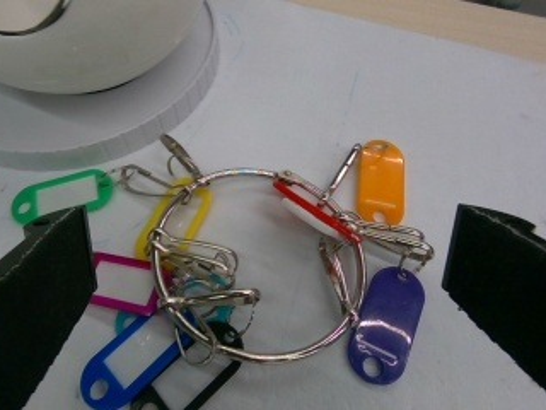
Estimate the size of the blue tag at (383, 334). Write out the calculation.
Physical span ≈ 4.6 cm
Edges: (368, 382), (404, 271)
Apparent span = √((404 − 368)² + (382 − 271)²) = 117 px
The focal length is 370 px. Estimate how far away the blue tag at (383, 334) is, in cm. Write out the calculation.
Depth = focal length × physical span / apparent span = 370 × 4.6 / 117 = 14.5 cm
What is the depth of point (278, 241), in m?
0.166
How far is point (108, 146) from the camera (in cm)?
17.9
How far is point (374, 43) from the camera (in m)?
0.230
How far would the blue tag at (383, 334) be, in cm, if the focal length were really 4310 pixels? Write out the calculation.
Depth = focal length × physical span / apparent span = 4310 × 4.6 / 117 = 169.5 cm
